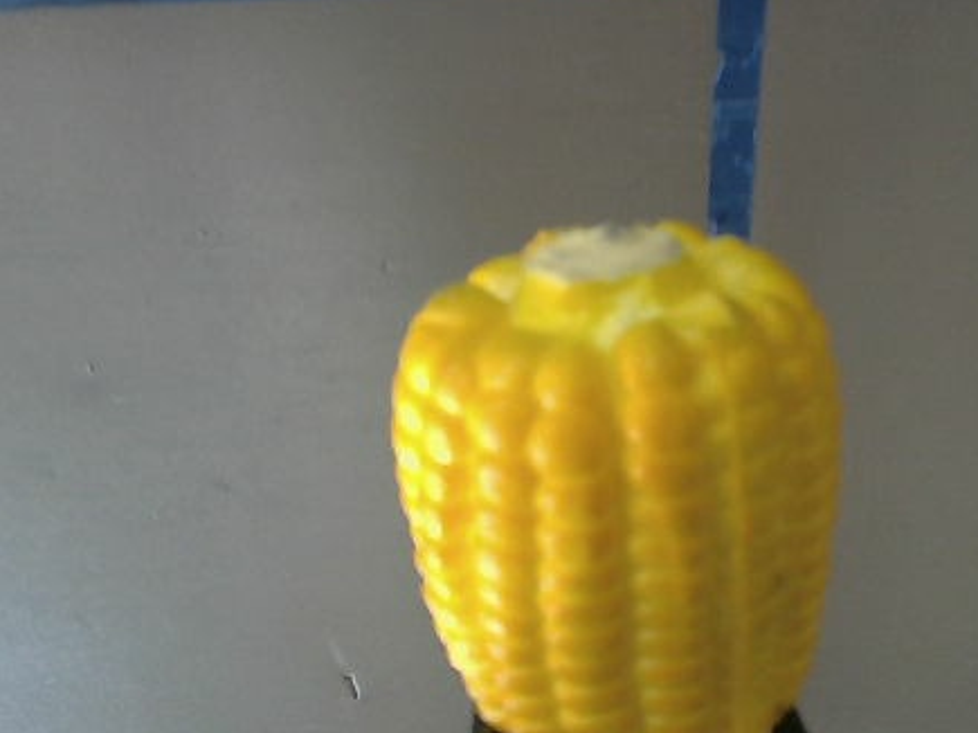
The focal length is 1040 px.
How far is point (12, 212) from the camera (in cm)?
22.7
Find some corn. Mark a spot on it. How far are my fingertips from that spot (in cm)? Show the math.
Where the fingertips would meet: pixel (623, 716), depth: about 16.0 cm
Corn: pixel (614, 401), depth: about 10.7 cm
Forward = object depth - fingertip depth = 10.7 - 16.0 = -5.3 cm
Right of the fingertips: about -0.5 cm
Down from the fingertips: about -5.2 cm
Total distance = sqrt(forward^2 + right^2 + down^2) = sqrt((-5.3)^2 + (-0.5)^2 + (-5.2)^2) = 7.4 cm
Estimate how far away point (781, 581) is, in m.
0.122
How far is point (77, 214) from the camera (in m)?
0.228
